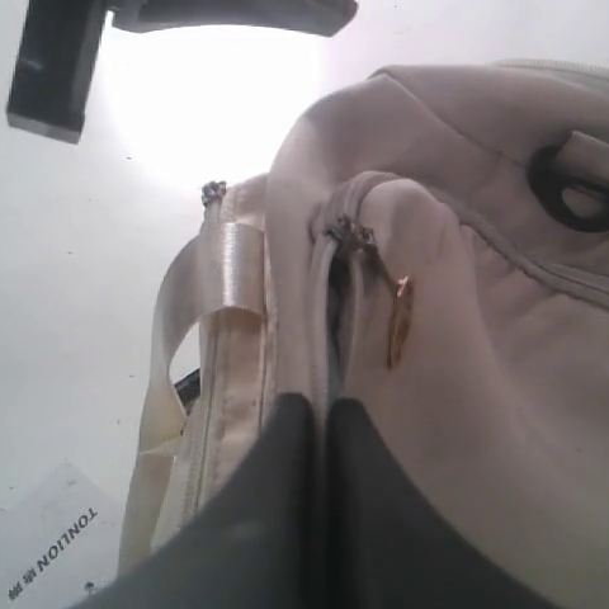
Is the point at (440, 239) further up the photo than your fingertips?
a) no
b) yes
b
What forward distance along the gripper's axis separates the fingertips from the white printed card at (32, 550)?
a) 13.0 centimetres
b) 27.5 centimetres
a
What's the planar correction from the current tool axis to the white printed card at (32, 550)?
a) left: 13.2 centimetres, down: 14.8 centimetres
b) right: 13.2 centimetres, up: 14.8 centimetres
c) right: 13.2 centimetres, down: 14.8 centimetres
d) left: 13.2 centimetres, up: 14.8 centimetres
a
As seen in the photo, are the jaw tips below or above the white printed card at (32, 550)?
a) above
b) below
a
